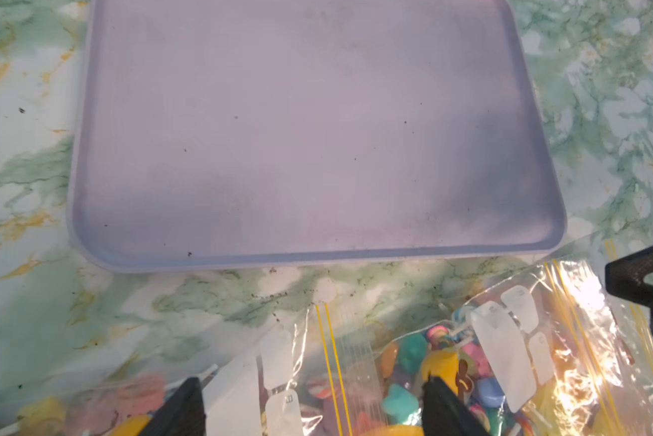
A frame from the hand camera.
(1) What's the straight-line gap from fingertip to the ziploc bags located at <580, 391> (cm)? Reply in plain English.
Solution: The ziploc bags located at <580, 391> is located 23.0cm from the end effector's fingertips.
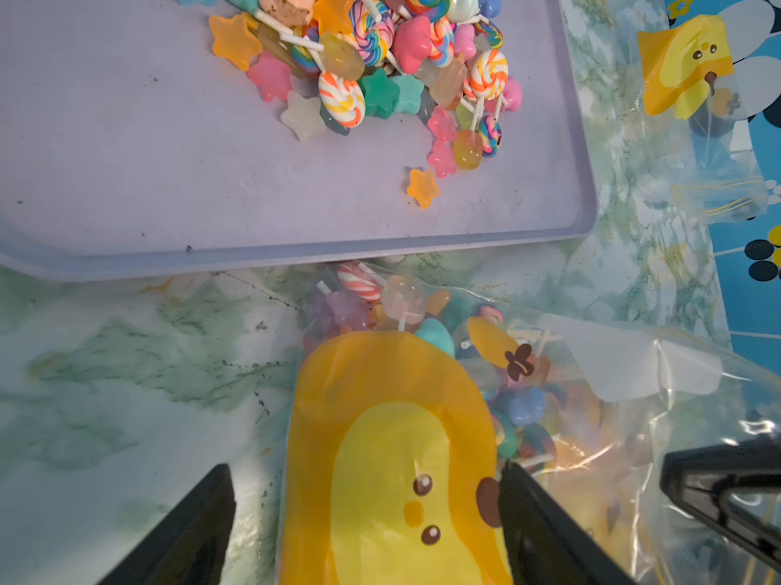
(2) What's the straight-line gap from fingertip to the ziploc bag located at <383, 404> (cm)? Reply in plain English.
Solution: The ziploc bag located at <383, 404> is located 3.8cm from the end effector's fingertips.
